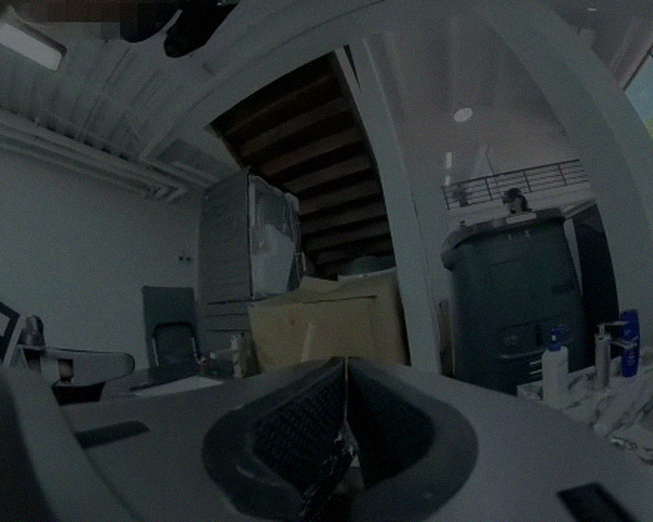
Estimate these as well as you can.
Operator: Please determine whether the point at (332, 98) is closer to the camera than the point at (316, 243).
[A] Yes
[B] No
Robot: A
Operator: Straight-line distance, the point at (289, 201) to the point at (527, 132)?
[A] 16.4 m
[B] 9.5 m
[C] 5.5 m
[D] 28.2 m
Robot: C
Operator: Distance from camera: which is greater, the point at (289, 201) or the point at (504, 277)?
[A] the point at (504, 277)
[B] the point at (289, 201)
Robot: B
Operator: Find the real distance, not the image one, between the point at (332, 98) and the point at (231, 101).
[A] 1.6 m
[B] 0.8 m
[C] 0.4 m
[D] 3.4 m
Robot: B
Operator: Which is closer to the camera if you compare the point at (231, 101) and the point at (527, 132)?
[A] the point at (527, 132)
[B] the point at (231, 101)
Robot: B
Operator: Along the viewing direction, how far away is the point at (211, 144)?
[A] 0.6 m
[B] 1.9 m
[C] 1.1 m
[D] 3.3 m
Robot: B
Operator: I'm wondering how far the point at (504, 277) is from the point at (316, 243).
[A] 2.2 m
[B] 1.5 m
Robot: A
